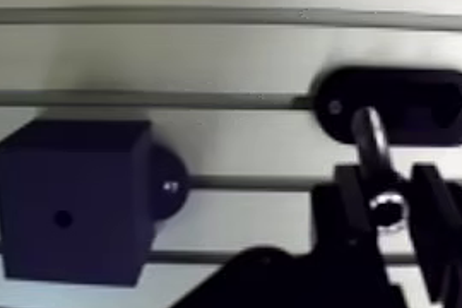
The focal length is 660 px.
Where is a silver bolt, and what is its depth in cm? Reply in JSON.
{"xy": [373, 149], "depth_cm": 19.0}
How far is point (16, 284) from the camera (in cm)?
40.8
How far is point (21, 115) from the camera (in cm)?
38.2
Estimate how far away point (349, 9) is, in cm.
37.1
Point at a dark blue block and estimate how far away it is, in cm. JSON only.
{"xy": [69, 202], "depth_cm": 32.2}
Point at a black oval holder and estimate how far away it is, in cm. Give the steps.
Location: (403, 105)
Edge pixels: (398, 144), (402, 67)
Size in pixels = √((402 - 398)² + (144 - 67)²) = 77 px
True size ≈ 4.4 cm
Depth = focal length · true size / size in pixels = 660 · 4.4 / 77 = 37.7 cm
